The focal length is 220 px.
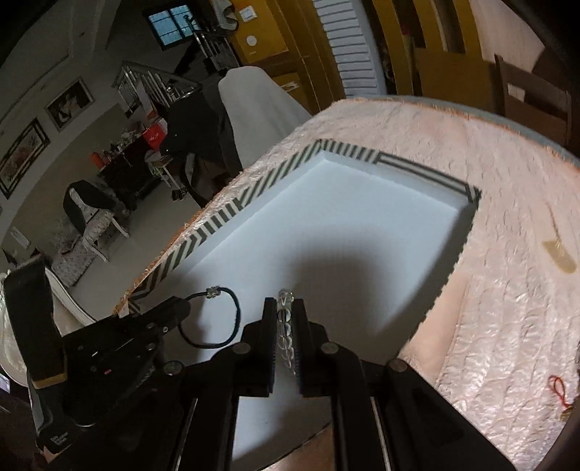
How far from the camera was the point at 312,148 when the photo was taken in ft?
0.94

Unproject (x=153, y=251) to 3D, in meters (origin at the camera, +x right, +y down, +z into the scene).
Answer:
(-1.158, 0.033, 1.800)

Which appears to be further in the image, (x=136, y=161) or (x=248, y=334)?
(x=136, y=161)

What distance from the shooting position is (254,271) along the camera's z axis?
0.726 feet

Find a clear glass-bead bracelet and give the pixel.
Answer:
(285, 319)

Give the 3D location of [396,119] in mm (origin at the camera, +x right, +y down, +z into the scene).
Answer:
(224, -248, 334)

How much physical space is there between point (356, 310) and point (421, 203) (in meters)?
0.14

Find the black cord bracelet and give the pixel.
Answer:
(232, 319)

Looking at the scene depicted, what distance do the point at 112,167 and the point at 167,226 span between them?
1610 mm

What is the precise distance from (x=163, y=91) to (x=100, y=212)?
64.89 inches

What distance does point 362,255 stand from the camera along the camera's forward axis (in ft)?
0.62

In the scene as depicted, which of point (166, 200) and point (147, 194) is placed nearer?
point (166, 200)

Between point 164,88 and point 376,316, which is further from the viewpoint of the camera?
point 164,88

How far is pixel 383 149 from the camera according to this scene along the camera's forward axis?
28.4 centimetres

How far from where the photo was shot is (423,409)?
4.2cm

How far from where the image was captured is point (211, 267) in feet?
0.81

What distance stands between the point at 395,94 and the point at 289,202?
1065mm

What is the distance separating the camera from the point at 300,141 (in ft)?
1.24

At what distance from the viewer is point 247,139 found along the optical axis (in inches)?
29.67
